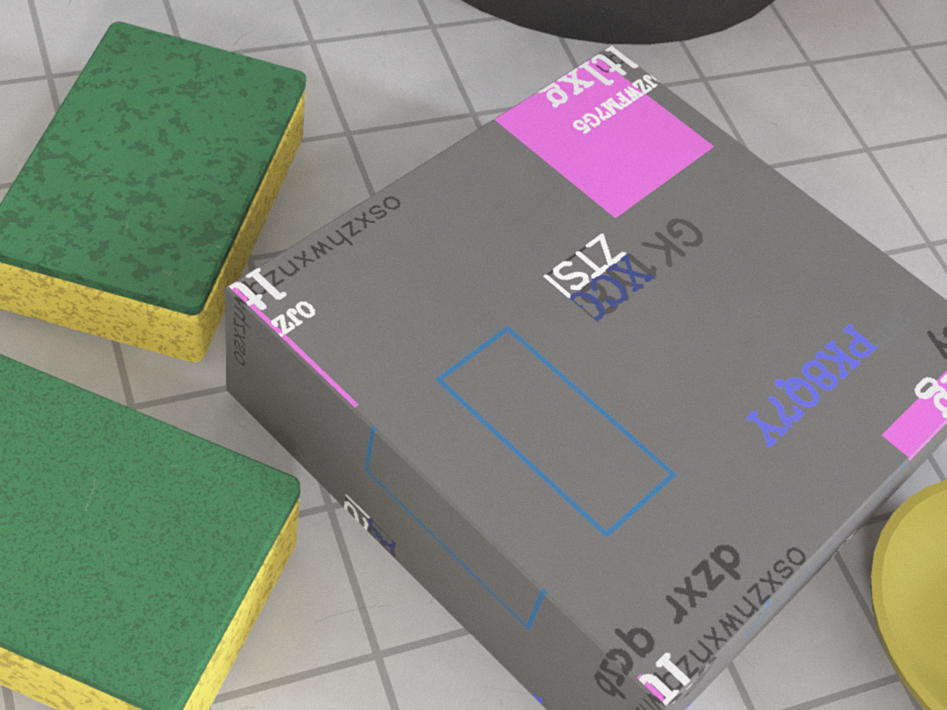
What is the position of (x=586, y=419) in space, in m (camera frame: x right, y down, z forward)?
(0.030, 0.017, 0.363)

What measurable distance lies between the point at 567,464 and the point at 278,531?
7.6cm

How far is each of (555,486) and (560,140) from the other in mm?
123

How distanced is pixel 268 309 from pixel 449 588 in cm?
9.0

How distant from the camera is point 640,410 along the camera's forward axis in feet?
1.204

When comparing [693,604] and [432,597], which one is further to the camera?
[432,597]

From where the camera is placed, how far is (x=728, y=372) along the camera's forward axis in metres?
0.379

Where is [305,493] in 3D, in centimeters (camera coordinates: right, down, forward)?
(-4.9, 4.0, 39.7)

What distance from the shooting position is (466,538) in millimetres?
347

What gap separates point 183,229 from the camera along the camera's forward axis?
16.05 inches

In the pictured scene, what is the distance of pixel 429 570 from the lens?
1.230 feet

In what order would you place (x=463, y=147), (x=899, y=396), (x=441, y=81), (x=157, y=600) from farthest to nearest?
(x=441, y=81) > (x=463, y=147) > (x=899, y=396) > (x=157, y=600)

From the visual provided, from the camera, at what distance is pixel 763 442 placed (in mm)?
367

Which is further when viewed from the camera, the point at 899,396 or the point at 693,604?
the point at 899,396

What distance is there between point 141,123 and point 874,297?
0.230 metres

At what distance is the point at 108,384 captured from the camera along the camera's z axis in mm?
409

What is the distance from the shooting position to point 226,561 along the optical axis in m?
0.343

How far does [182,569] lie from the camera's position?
34.0 centimetres

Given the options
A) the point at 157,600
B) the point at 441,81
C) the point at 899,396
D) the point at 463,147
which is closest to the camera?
the point at 157,600

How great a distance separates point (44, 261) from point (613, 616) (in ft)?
0.628

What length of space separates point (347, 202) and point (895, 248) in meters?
0.194

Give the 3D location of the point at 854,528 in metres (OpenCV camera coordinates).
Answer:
(0.109, 0.050, 0.392)
